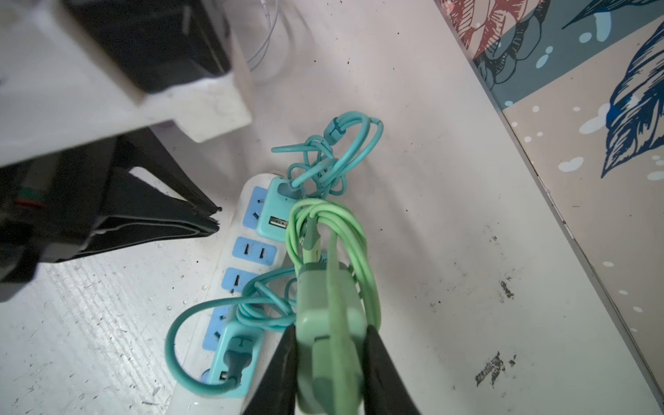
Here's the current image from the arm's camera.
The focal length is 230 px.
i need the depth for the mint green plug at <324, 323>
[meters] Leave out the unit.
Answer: 0.082
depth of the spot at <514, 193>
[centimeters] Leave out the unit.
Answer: 32.7
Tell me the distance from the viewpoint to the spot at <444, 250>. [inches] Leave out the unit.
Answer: 11.1
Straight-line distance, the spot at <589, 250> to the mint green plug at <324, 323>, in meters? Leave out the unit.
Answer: 0.509
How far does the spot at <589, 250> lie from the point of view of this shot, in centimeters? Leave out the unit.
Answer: 37.1
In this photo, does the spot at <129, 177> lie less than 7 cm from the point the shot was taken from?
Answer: no
